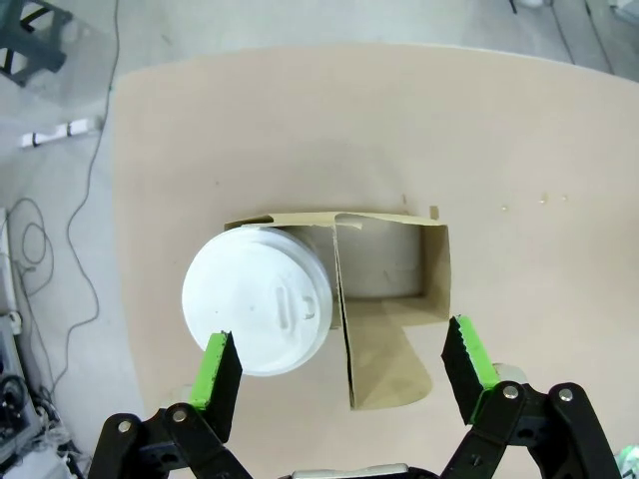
[request] Tell me the distance between the camera and the point at (129, 96).
[reply] 36 cm
[request] Tell me the distance between the camera and the point at (487, 122).
[reply] 35 cm
[request] Tell me the distance between the camera and the point at (508, 411).
[reply] 8 cm
[request] Tell me the distance between the camera and the point at (260, 316).
[reply] 20 cm
[request] Tell me the distance between the camera and the point at (482, 392).
[reply] 9 cm
